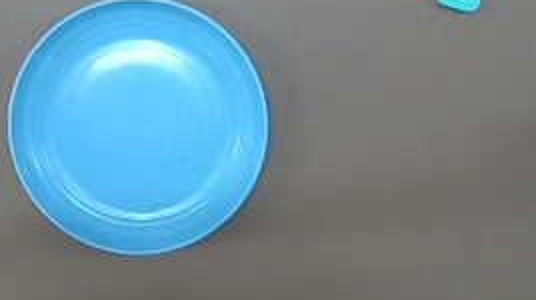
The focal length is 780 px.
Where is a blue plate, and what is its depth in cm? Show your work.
Pixel: (137, 103)
Endpoints: (9, 125), (267, 125)
Apparent span = 267 - 9 = 258 px
True span ≈ 19.7 cm
Distance = focal length * true span / apparent span = 780 * 19.7 / 258 = 59.6 cm
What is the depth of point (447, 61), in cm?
61.5
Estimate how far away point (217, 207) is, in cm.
60.6
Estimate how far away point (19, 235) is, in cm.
62.0
